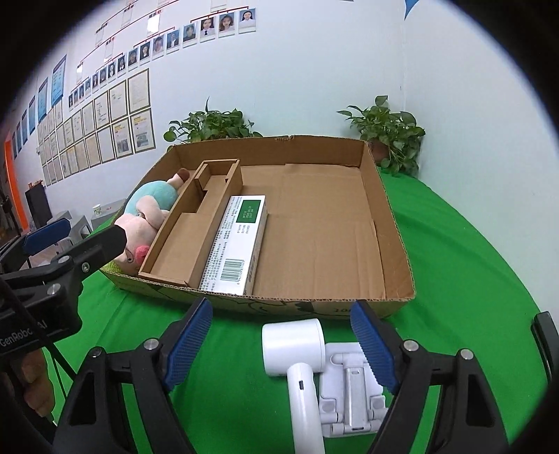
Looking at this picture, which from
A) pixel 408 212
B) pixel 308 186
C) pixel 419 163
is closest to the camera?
pixel 308 186

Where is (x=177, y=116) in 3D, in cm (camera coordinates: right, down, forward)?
(-72.5, -87.8, 121.7)

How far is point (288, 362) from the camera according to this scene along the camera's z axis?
166 mm

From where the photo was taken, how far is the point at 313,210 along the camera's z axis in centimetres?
36.6

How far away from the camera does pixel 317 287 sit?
0.27 meters

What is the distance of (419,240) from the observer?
15.01 inches

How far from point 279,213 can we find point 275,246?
0.07 metres

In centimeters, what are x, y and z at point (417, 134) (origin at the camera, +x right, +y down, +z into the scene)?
(65.9, -50.3, 77.8)

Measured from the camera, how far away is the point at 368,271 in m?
0.28

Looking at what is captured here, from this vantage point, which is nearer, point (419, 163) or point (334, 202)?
point (334, 202)

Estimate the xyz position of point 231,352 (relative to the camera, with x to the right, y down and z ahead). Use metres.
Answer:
(-0.053, 0.126, 0.214)

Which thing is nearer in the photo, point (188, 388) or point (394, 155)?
point (188, 388)

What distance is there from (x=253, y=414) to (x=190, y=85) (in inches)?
64.33

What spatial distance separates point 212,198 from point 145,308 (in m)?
0.22

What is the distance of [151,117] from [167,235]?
1554 mm

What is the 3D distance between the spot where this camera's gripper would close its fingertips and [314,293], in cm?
14.9

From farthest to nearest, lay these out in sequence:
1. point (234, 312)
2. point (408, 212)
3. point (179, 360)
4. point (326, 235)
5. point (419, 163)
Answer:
1. point (419, 163)
2. point (408, 212)
3. point (326, 235)
4. point (234, 312)
5. point (179, 360)

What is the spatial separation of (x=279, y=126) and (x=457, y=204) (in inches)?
41.51

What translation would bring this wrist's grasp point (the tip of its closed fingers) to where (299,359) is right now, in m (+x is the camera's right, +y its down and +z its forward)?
(0.016, 0.067, 0.036)

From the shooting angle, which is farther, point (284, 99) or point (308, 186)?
point (284, 99)

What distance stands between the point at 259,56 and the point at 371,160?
116.2 centimetres

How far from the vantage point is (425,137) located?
29.52 inches

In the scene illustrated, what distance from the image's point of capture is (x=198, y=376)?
18.6cm

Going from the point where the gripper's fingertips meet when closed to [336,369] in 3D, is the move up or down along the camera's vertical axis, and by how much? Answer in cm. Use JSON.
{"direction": "down", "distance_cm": 8.9}

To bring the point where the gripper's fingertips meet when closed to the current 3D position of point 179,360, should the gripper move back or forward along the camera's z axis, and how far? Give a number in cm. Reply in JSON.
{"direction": "back", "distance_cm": 6.1}

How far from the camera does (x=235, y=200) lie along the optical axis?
13.60 inches

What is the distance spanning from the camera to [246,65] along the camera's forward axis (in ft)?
3.22
